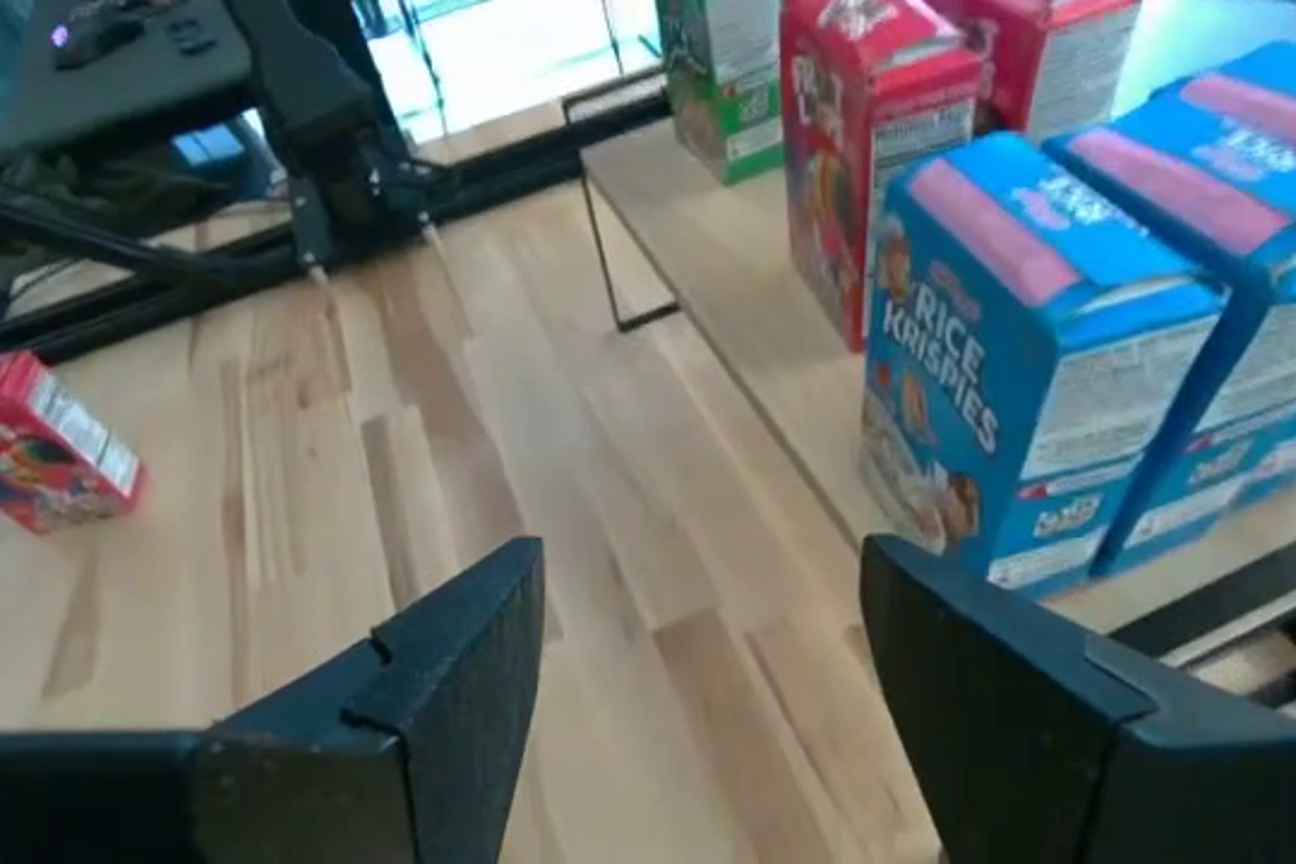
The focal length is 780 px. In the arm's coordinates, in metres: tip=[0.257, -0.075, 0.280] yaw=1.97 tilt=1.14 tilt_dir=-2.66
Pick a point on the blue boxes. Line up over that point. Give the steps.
Blue boxes: at (1057, 339)
Spot straight below the gripper: below the picture
Offset right in the picture ≈ 0.071 m
Offset up in the picture ≈ 0.060 m
Picture right, in the arm's axes = (cos(yaw), sin(yaw)) = (cos(1.97), sin(1.97)) = (-0.389, 0.921)
Picture up, in the arm's axes = (-sin(yaw), cos(yaw)) = (-0.921, -0.389)
Move = offset right × picture right + offset up × picture up = 0.071 × (-0.389, 0.921) + 0.060 × (-0.921, -0.389) = (-0.083, 0.042) m
New position = tip + move = (0.257, -0.075) + (-0.083, 0.042) = (0.174, -0.033) m
Length of the move = √((-0.083)² + 0.042²) = 0.093 m
Already lined up (within 0.02 m)? 0.093 ≥ 0.02, so no
